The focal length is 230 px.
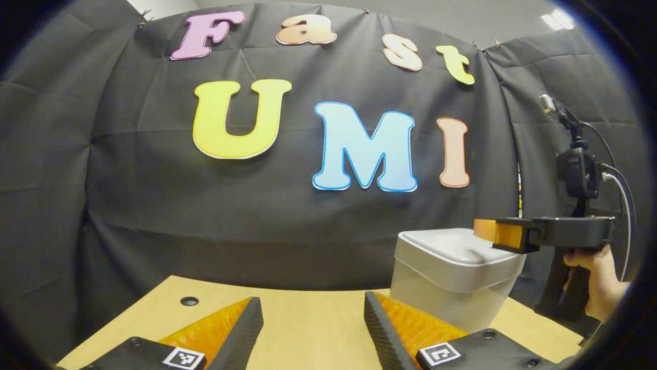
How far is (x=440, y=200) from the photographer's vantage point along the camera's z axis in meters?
0.76

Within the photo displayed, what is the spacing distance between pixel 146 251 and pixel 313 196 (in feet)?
2.12

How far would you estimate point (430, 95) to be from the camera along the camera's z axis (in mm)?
766

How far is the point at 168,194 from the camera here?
61.5 cm

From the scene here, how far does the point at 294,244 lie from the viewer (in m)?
0.68

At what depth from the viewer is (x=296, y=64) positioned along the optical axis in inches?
27.44

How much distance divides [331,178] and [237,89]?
0.46m

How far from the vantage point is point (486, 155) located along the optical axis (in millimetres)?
823

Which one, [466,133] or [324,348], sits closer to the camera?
[324,348]

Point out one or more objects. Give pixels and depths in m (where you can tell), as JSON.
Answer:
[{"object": "pale grey desktop bin", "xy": [453, 277]}, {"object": "wooden table", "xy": [304, 349], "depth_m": 0.367}]

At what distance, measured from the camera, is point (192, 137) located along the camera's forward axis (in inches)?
25.03

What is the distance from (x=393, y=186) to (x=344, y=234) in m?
0.24

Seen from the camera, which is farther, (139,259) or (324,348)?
(139,259)

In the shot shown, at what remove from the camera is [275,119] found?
681 millimetres

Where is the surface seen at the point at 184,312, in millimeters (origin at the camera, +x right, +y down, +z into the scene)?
(-367, 377, 419)

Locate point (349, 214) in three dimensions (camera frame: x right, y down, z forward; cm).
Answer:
(6.5, 10.3, 69.9)

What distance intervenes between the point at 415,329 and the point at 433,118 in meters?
0.84

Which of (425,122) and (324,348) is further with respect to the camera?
(425,122)
